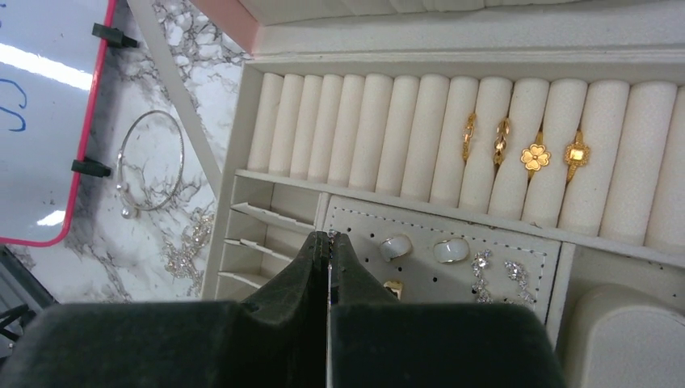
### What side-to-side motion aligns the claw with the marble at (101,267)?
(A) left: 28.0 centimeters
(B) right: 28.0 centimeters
(A) left: 28.0 centimeters

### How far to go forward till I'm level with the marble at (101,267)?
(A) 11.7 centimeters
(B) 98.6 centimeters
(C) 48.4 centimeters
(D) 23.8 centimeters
(A) 11.7 centimeters

